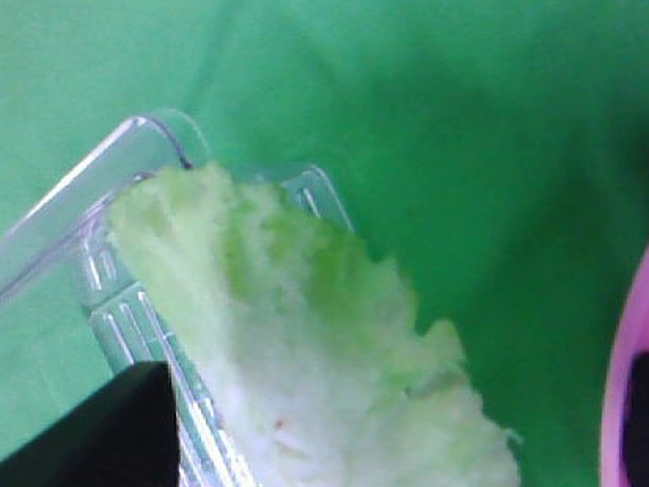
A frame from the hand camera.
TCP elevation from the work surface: 52 mm
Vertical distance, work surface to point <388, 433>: 51 mm
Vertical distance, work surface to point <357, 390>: 52 mm
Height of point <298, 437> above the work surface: 54 mm
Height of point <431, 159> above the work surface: 0 mm
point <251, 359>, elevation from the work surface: 54 mm
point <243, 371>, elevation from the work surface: 55 mm
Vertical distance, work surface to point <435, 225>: 0 mm
